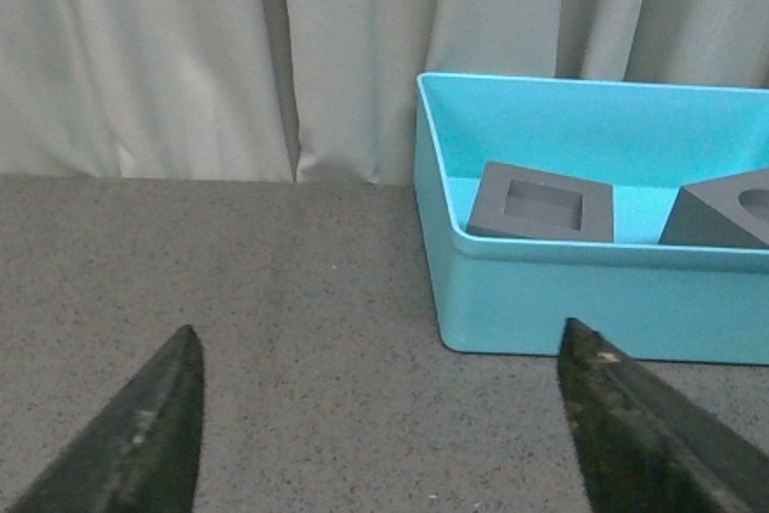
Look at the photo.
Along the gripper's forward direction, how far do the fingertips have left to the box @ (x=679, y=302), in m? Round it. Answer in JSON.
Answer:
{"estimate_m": 0.26}
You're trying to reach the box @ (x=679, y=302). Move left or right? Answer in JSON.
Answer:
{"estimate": "right"}
